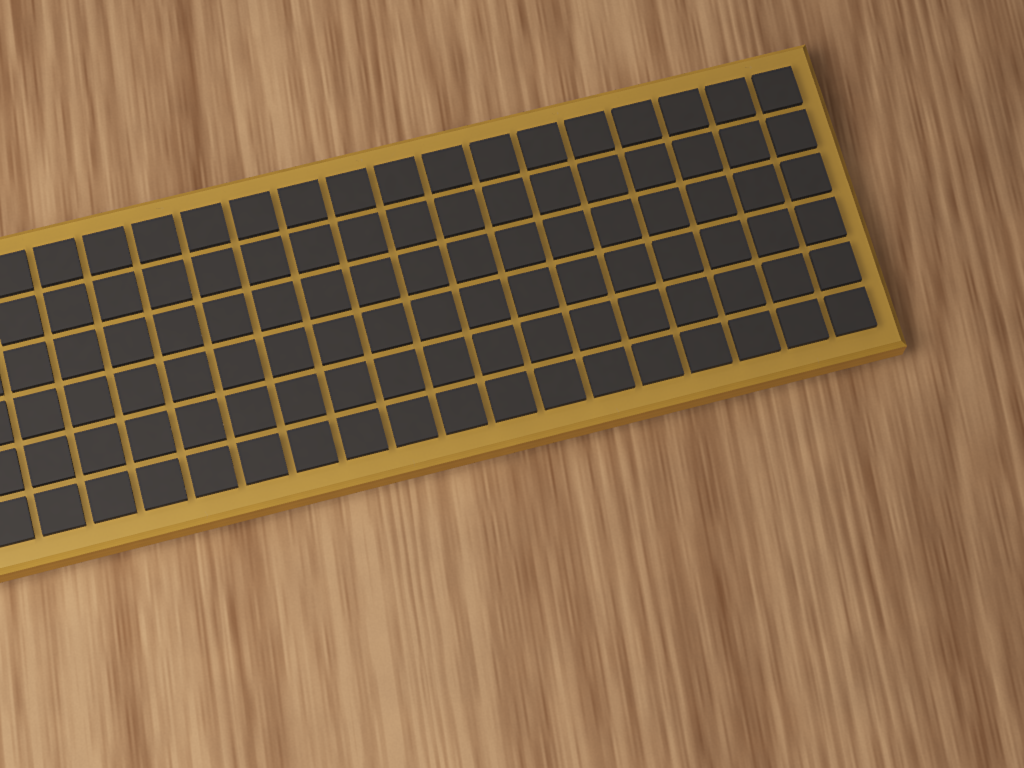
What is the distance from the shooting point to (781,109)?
0.937 meters

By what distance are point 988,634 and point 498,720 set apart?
184mm

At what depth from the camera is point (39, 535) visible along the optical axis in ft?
2.885

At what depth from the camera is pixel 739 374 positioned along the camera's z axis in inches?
35.56

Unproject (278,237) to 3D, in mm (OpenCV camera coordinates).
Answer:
(-89, -56, 914)

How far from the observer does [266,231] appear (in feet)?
3.001

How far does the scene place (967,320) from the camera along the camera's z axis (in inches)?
36.47

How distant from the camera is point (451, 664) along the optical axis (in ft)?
2.891

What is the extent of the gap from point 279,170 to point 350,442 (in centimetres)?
11.5

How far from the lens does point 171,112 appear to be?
3.109 feet

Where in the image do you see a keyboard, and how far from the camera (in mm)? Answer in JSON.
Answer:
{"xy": [426, 308], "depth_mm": 906}

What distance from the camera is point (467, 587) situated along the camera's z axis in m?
0.890

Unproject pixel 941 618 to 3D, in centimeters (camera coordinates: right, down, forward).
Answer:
(15.9, 8.7, 89.0)

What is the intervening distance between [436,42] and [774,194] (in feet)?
0.492

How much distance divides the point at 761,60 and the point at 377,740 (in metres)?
0.304
